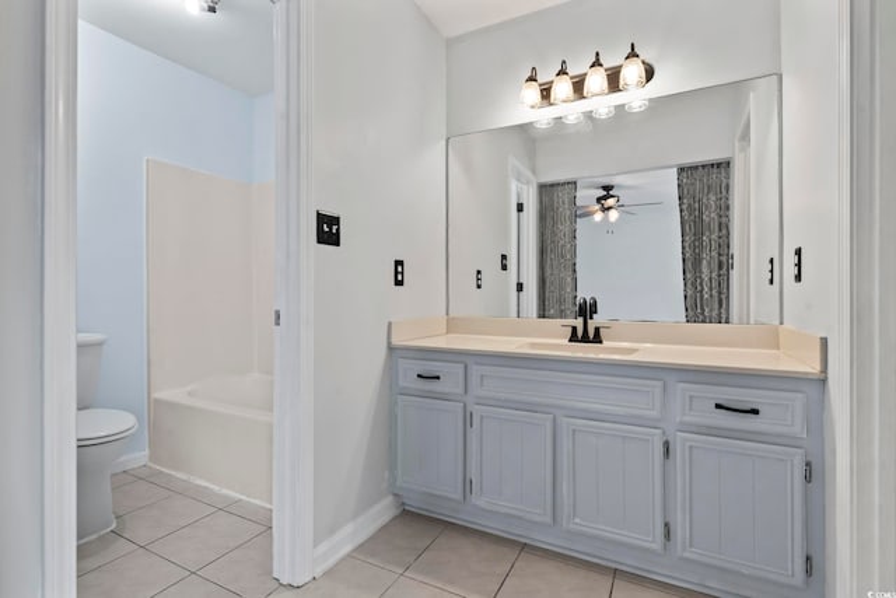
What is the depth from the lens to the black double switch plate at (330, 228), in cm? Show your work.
Edge pixels: (328, 213), (328, 246)
Real size parallel to the image plane ≈ 13.0 cm
Size in the image = 246 - 213 = 33 px
Focal length ≈ 430 px
Distance = focal length * real size / size in the image = 430 * 13.0 / 33 = 169.4 cm
